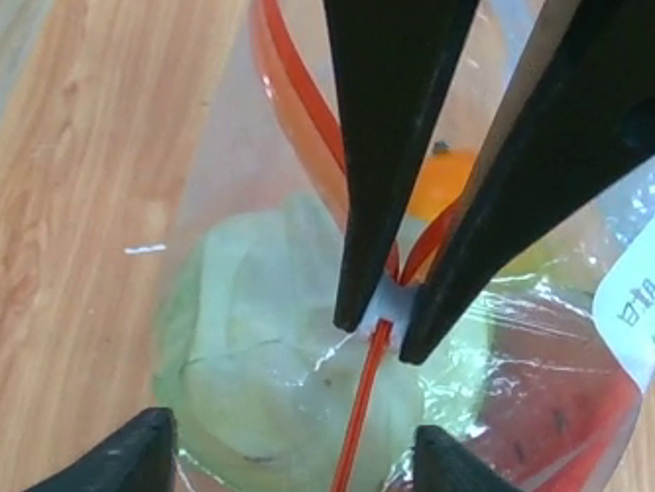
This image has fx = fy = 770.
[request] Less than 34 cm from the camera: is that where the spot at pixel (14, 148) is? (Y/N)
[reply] N
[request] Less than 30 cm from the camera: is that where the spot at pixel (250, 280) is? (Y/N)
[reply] Y
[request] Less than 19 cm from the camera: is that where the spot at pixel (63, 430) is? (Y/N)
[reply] N
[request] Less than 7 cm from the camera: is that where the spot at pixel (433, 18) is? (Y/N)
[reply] N
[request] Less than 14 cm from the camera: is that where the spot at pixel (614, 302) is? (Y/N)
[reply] N
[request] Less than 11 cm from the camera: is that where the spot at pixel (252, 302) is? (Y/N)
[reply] N
